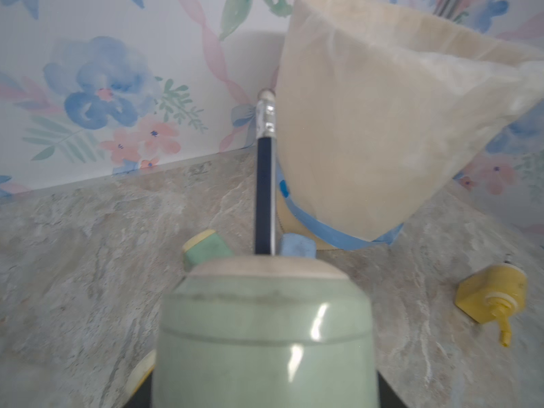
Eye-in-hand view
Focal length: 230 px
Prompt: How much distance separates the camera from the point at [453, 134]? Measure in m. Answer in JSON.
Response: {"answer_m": 0.220}

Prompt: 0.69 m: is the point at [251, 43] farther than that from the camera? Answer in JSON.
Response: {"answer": false}

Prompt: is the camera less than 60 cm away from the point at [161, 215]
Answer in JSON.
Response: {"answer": true}

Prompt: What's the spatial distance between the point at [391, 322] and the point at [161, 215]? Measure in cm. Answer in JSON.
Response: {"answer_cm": 41.7}

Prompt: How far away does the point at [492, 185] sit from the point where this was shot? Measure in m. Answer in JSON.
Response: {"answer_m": 0.620}

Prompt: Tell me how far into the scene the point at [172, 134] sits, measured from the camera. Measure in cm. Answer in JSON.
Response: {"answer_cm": 47.3}

